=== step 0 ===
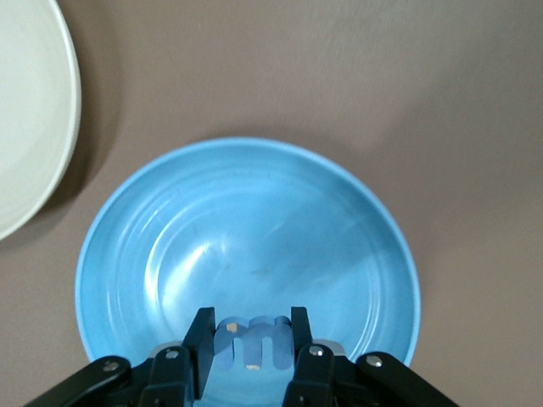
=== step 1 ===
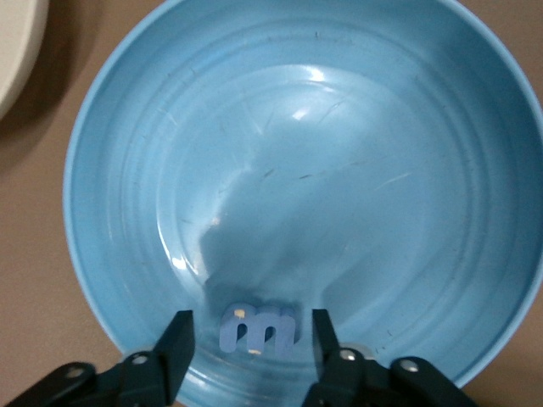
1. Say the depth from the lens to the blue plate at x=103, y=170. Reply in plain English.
The blue plate at x=103, y=170 sits about 14.5 centimetres away.
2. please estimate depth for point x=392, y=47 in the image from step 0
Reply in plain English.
18.5 centimetres from the camera.
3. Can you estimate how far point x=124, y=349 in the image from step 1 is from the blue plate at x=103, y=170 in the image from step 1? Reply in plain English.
It comes to 8.2 centimetres.
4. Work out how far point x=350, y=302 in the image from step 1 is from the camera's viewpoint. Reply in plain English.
It's roughly 16.2 centimetres from the lens.
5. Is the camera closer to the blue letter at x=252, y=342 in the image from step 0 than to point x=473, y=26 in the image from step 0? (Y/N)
Y
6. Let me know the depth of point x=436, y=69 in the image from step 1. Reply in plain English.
About 13.4 centimetres from the camera.
